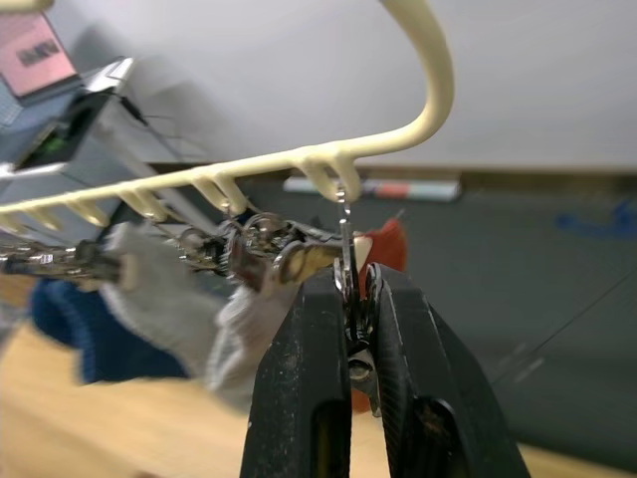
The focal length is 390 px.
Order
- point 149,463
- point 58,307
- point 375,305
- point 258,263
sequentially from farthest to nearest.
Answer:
point 149,463, point 58,307, point 258,263, point 375,305

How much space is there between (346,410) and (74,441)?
1.588 ft

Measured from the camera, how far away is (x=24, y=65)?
1101mm

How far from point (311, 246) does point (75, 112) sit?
1.099 metres

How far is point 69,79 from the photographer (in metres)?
1.062

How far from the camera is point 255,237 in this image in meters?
0.121

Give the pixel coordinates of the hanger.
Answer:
(417, 119)

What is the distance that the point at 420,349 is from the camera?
2.63 inches

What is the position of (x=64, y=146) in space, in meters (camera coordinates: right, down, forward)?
(-0.617, -0.213, 0.934)

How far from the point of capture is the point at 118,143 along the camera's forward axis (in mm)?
1046

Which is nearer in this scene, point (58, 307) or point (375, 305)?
point (375, 305)

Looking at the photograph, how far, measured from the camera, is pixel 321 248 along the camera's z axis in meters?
0.124

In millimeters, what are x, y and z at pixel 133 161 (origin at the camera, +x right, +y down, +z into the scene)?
(-517, -205, 1085)

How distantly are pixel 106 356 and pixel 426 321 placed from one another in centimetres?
23.6

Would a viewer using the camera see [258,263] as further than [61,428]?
No

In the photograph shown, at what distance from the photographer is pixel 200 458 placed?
1.152 ft

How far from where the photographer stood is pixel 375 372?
0.091 meters
